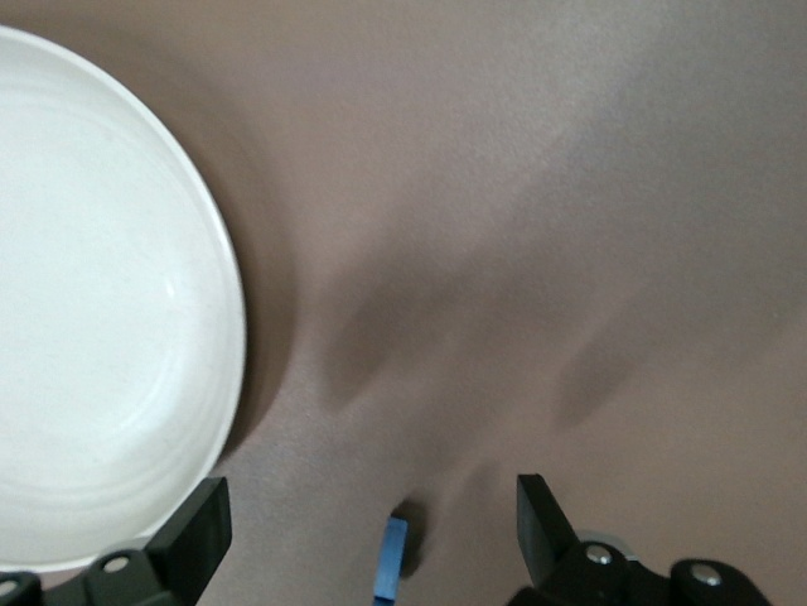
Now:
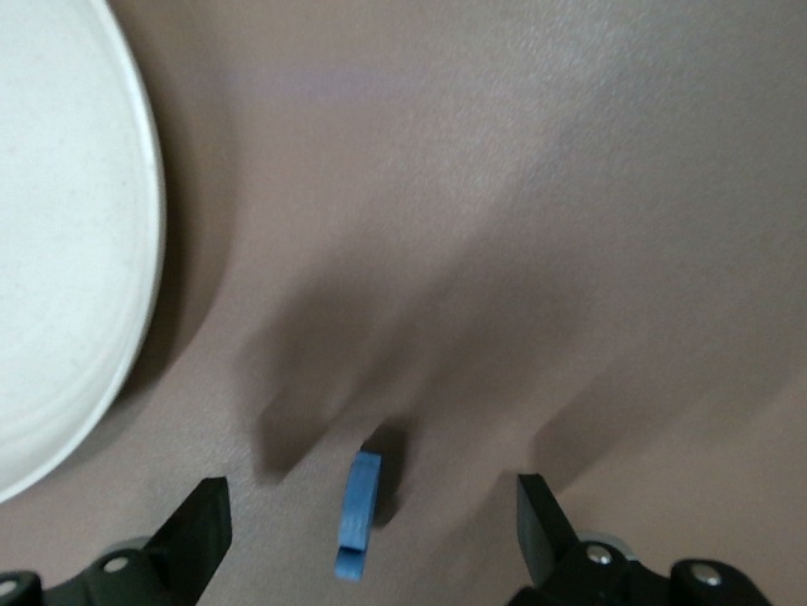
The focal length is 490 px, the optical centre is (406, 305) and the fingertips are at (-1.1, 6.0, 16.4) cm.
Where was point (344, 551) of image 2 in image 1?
[378, 599]
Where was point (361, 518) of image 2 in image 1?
[392, 576]
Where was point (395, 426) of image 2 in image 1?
[419, 497]
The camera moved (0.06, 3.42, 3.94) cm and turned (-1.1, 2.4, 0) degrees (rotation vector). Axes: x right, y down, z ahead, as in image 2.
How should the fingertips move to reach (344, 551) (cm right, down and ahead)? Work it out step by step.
Match in image 1: (378, 599)
Lens distortion: small, but the parallax is too slight for a reliable depth
Depth by eye ≈ 14.6 cm
Right of the camera = (x − centre x) × depth / focal length = (344 − 406) × 14.6 / 490 = -1.8 cm
Down from the camera = (y − centre y) × depth / focal length = (551 − 305) × 14.6 / 490 = 7.3 cm
Offset = (right, down, depth) − fingertips = (-1.8, 7.3, 14.6) − (-1.1, 6.0, 16.4) = (-0.7, 1.3, -1.8) cm
Between the fingers? maybe
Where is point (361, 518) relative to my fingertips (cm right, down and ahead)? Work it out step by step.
Match in image 1: (392, 576)
Lens distortion: small
With the camera's turn undone = (392, 576) rotated by (1.1, -2.4, 0) degrees = (372, 564)
Parallax in y = 564 − 518 = 46 px
Pixels from centre = 564 − 305 = 259 px
Depth = (focal length × move down − pixels from centre × move ahead) / parallax = (490 × 3.42 − 259 × 3.94) / 46 = (1675.8 − 1020.46) / 46 = 655.34 / 46 = 14.2 cm
Right of the camera = (x − centre x) × depth / focal length = (361 − 406) × 14.2 / 490 = -1.3 cm
Down from the camera = (y − centre y) × depth / focal length = (518 − 305) × 14.2 / 490 = 6.2 cm
Offset = (right, down, depth) − fingertips = (-1.3, 6.2, 14.2) − (-1.1, 6.0, 16.4) = (-0.2, 0.2, -2.2) cm
Between the fingers? yes
